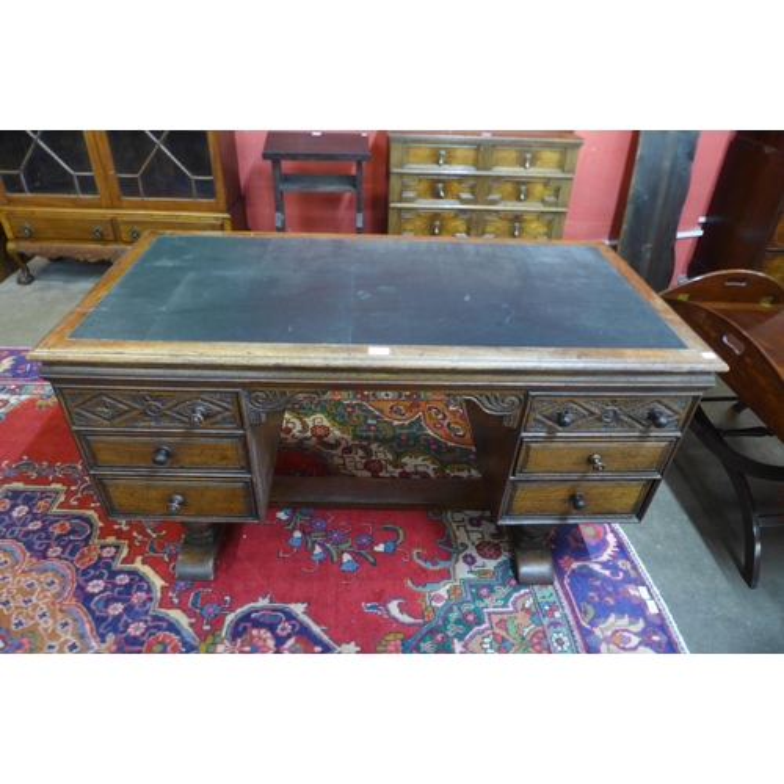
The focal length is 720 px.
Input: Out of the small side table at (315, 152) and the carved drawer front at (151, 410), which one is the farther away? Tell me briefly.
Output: Looks like the small side table.
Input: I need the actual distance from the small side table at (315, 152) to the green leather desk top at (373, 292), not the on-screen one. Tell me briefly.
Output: It's about 1.34 m.
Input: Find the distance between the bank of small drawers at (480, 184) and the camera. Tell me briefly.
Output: Roughly 3.09 m.
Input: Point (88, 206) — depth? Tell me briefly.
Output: It's about 3.27 m away.
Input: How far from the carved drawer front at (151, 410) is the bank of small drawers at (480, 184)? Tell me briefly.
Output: roughly 1.93 m
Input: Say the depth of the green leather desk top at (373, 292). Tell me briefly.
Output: Roughly 1.87 m from the viewpoint.
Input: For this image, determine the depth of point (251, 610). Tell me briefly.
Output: Estimated at 2.00 m.
